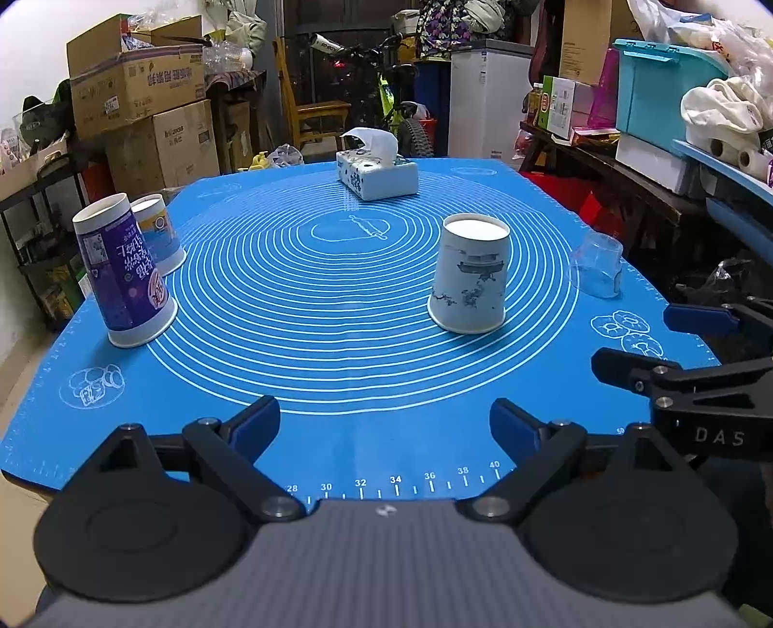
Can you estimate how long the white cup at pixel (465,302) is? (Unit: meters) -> Taking its longest dimension, the white cup at pixel (465,302) measures about 0.097 meters.
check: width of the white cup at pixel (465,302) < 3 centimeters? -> no
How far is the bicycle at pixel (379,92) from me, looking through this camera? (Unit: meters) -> The depth of the bicycle at pixel (379,92) is 1.455 meters.
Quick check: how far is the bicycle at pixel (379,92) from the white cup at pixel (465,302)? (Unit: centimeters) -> distance from the bicycle at pixel (379,92) to the white cup at pixel (465,302) is roughly 156.9 centimeters
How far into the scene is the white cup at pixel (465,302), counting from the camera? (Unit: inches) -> The depth of the white cup at pixel (465,302) is 10.8 inches.
